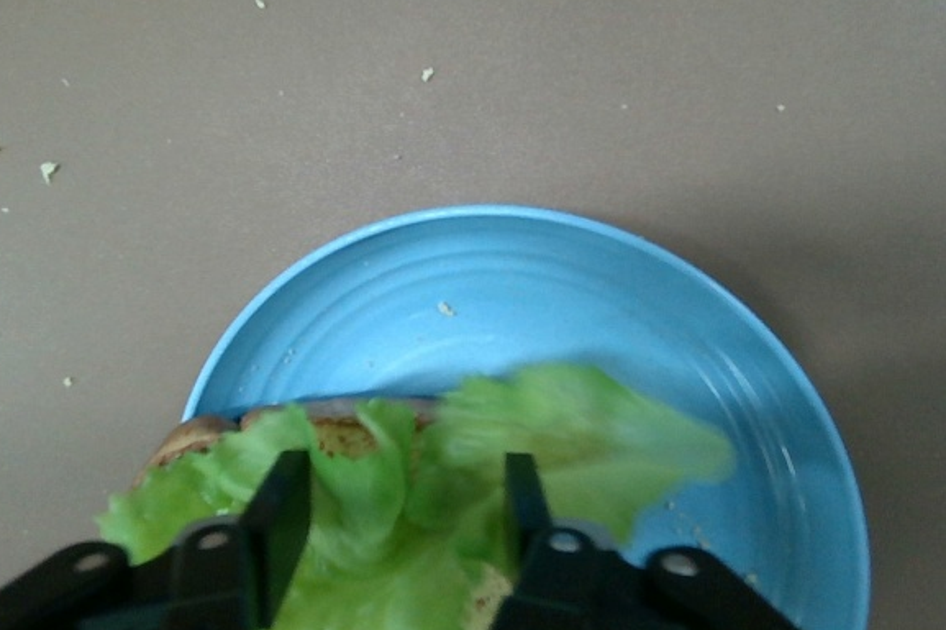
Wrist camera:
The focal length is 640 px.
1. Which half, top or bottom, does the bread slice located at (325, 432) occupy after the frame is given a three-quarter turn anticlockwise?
top
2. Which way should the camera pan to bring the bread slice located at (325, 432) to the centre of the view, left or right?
left
